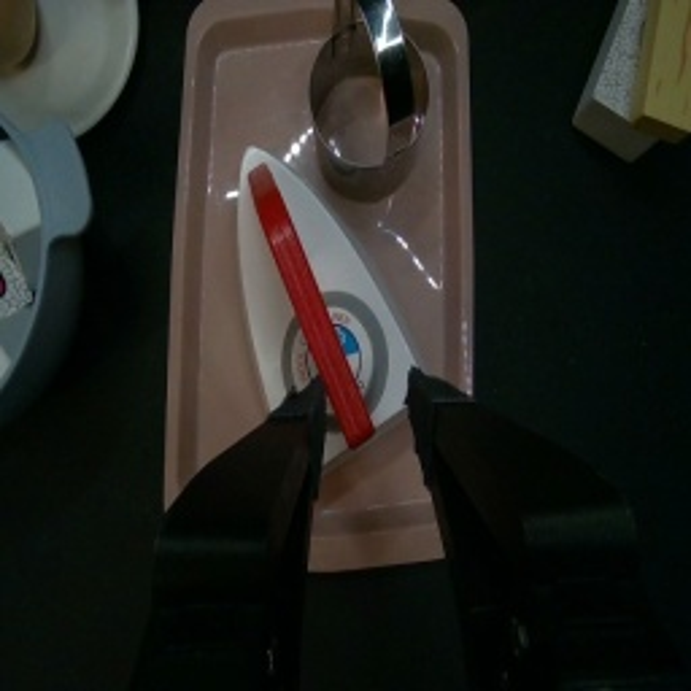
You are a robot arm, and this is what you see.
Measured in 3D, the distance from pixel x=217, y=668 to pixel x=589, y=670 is 2.2 inches.
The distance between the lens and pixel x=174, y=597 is 2.7 inches.
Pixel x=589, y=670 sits 2.5 inches from the camera.
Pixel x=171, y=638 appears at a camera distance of 2.7 inches.
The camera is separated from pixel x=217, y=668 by 2.5 inches.
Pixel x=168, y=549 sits 2.8 inches from the camera.
